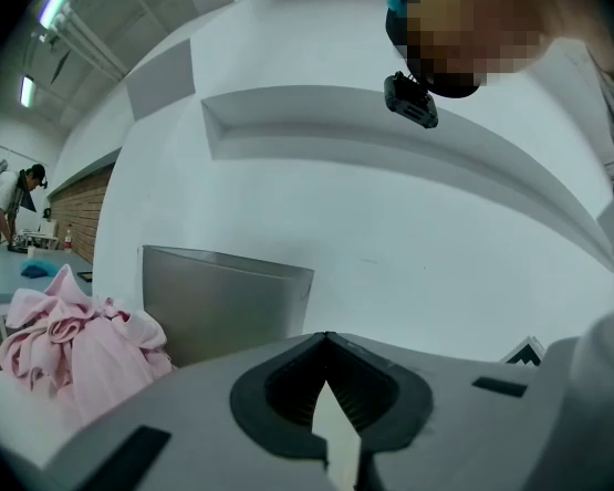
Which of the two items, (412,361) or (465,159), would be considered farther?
(465,159)

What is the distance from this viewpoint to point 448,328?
37.9 cm

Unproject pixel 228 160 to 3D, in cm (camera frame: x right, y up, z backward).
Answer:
(-28.0, 30.0, -53.6)

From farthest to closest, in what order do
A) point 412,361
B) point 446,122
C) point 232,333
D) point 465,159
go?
point 465,159, point 446,122, point 232,333, point 412,361

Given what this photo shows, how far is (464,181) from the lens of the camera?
16.43 inches

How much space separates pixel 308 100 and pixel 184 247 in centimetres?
58.5

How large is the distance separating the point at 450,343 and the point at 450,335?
2.8cm

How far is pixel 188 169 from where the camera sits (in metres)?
0.452

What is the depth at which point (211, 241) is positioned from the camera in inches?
20.04

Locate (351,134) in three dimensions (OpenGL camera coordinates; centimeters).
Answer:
(14.0, 36.9, -48.4)

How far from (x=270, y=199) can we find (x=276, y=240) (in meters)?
0.128

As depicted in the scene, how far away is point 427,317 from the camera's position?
39.5 centimetres

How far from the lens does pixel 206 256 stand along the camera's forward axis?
0.473 meters

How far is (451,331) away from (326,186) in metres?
0.602

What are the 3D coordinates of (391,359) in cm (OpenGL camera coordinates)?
(3.9, -5.5, -6.4)

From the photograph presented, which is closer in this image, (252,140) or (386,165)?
(386,165)

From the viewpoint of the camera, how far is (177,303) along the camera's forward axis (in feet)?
0.788

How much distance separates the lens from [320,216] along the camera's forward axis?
0.470 metres

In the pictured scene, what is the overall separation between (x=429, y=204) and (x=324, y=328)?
0.489 m

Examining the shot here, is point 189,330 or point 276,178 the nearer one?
point 189,330

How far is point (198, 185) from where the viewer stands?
506 millimetres

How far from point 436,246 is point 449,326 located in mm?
262

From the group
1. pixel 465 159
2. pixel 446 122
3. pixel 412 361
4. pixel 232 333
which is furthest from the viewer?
pixel 465 159
